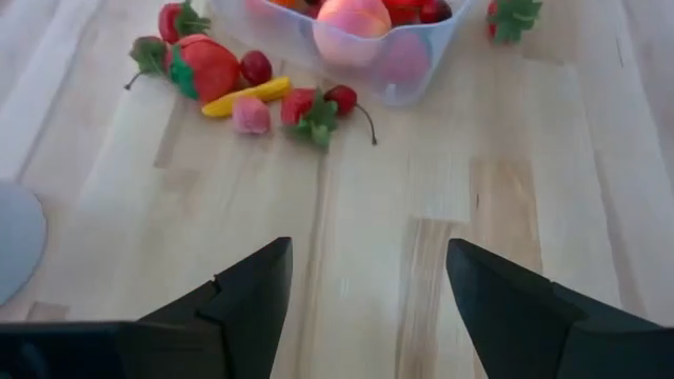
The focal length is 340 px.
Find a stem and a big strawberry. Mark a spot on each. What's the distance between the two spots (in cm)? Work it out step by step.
Stem: at (359, 106), depth ≈ 25.3 cm
Big strawberry: at (511, 16), depth ≈ 25.7 cm
Gap across the image ≈ 13.6 cm
Depth gap = 25.7 - 25.3 = 0.4 cm
Straight-line distance = √(gap across the image² + depth gap²) = √(13.6² + 0.4²) = 13.6 cm
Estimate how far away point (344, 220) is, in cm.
22.2
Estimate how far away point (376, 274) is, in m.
0.210
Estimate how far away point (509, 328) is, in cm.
7.4
